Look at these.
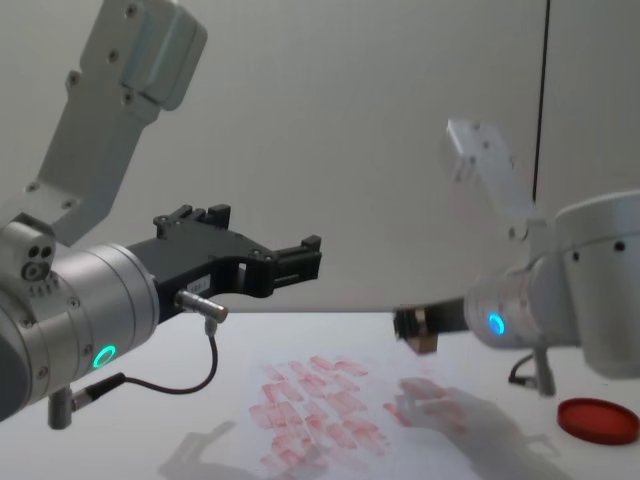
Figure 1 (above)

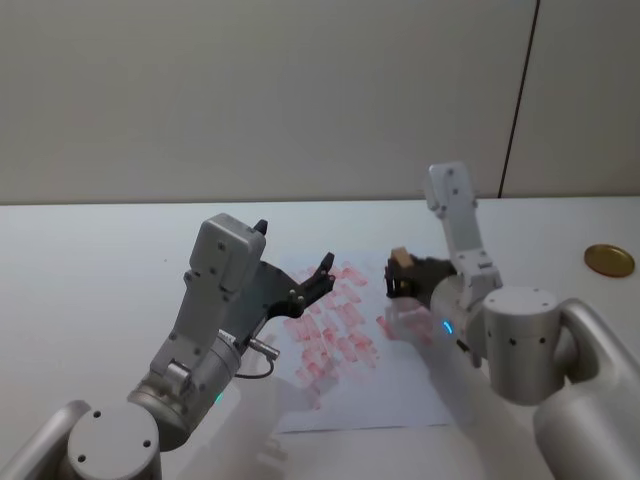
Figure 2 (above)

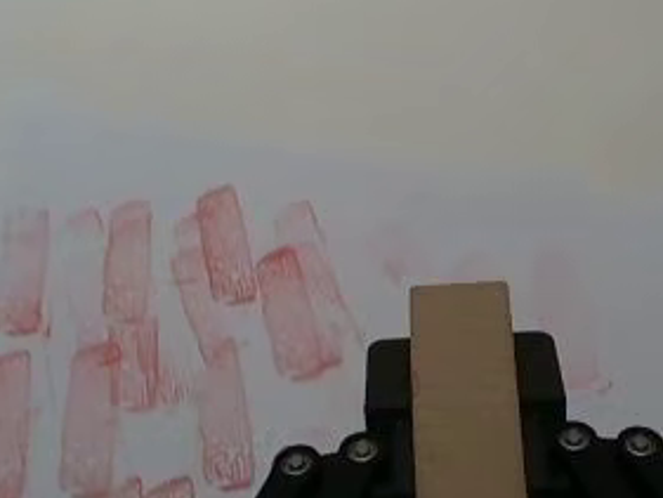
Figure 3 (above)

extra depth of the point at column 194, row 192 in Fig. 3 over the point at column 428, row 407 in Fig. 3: 13.1 cm.
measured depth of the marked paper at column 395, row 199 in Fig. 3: 27.9 cm.
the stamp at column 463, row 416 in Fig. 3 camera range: 15.4 cm.
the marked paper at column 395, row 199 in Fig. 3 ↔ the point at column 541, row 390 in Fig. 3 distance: 13.0 cm.
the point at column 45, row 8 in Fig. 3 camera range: 33.7 cm.
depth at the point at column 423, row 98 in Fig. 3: 29.8 cm.
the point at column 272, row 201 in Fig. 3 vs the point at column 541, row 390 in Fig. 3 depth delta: 12.6 cm.
